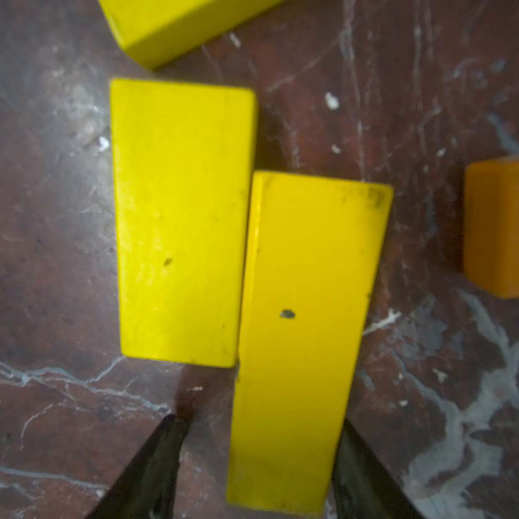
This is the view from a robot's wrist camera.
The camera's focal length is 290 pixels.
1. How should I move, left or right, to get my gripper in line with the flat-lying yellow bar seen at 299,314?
For the flat-lying yellow bar seen at 299,314, it's right.
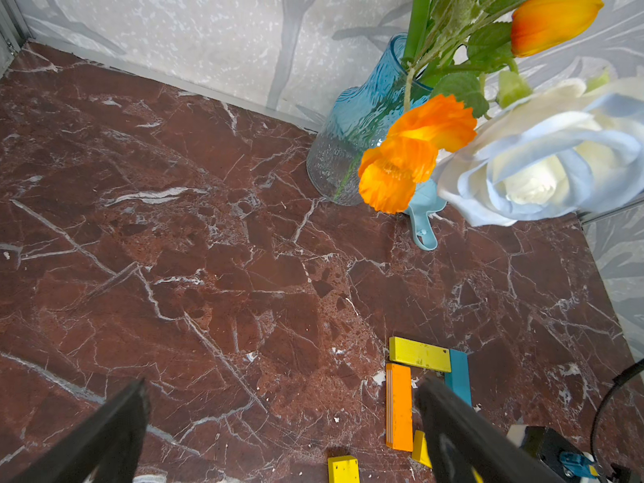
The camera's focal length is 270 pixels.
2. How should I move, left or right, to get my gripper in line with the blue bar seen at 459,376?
For the blue bar seen at 459,376, it's right.
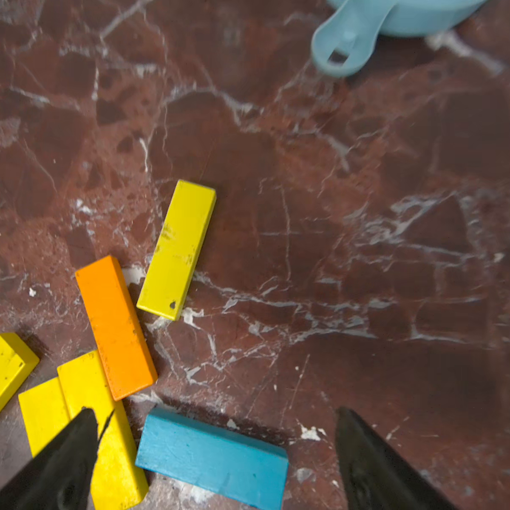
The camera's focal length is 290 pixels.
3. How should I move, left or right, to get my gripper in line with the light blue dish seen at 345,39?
For the light blue dish seen at 345,39, it's right.
